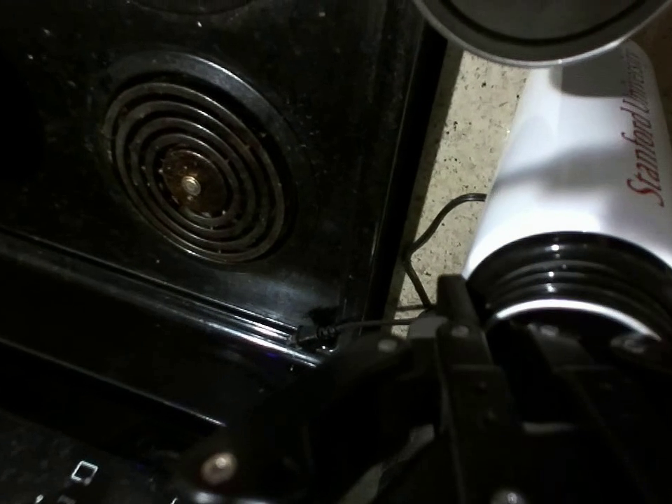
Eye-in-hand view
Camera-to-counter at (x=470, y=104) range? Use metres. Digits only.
0.342
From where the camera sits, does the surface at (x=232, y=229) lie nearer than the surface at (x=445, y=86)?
no
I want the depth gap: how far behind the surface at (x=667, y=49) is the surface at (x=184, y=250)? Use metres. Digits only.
0.179
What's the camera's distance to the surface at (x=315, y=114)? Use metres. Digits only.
0.334
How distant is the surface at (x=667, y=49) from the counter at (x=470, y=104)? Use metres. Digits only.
0.118
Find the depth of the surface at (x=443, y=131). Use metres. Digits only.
0.360
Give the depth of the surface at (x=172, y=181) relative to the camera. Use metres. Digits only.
0.404
